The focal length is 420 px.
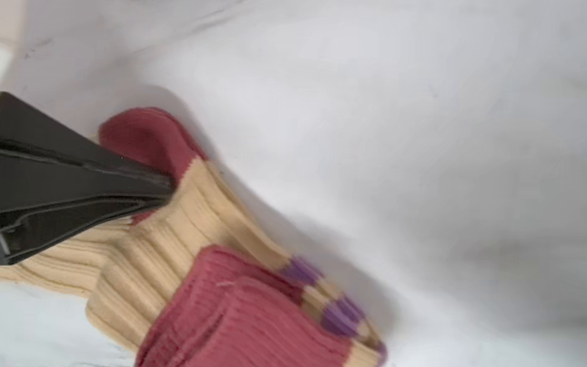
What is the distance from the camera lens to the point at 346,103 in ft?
0.55

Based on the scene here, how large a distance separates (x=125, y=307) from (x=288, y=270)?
81 mm

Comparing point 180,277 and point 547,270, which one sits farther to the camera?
point 180,277

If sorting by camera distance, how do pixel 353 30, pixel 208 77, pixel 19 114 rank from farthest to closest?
pixel 208 77, pixel 353 30, pixel 19 114

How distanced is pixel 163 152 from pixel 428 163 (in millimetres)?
108

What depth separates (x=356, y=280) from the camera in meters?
0.17

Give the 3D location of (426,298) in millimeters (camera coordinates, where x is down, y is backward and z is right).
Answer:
(37, -163, 44)

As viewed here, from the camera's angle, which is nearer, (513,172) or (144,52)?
(513,172)

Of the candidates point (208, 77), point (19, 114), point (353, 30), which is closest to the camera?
point (19, 114)

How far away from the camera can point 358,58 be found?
16.6cm

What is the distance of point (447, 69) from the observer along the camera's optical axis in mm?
158

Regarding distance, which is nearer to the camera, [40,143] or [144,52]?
[40,143]

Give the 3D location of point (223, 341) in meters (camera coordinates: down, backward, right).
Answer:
(0.053, -0.155, -0.027)

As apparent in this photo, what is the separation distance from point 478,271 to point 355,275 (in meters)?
0.04

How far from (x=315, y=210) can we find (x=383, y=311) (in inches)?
1.63

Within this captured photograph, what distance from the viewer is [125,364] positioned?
0.680 ft

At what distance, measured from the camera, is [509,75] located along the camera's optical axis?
0.500 ft

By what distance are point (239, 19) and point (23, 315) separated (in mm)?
204

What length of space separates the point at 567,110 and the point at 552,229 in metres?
0.03

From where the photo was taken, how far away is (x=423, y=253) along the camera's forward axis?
16.3cm

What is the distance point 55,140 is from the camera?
14.6 cm

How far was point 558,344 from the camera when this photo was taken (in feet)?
0.50

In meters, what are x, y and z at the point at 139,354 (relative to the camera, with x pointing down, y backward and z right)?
(0.068, -0.174, -0.066)
